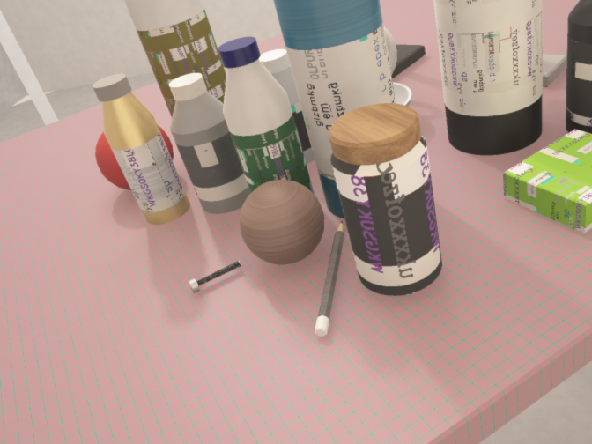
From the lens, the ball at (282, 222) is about 41 cm away.
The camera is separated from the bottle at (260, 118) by 43 cm.
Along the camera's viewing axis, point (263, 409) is 34 cm out.
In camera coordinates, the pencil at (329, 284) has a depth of 41 cm.
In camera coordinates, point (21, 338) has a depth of 46 cm.
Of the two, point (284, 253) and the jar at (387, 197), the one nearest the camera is the jar at (387, 197).
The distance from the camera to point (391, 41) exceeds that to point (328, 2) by 25 cm.
